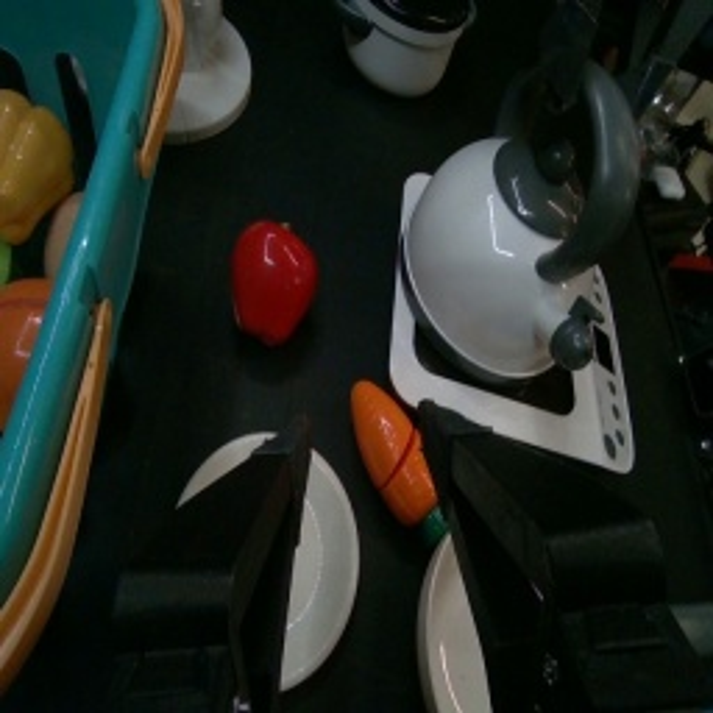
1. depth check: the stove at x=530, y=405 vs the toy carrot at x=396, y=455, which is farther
The stove.
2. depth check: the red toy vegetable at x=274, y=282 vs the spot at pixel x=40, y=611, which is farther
The red toy vegetable at x=274, y=282.
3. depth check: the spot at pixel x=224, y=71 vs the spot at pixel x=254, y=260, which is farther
The spot at pixel x=224, y=71.
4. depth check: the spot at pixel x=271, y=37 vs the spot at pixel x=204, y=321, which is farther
The spot at pixel x=271, y=37.
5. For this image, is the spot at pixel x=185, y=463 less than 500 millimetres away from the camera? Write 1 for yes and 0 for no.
1
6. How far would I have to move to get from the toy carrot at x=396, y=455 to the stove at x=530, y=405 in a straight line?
About 99 millimetres.
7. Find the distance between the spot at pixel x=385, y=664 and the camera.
About 225 millimetres.
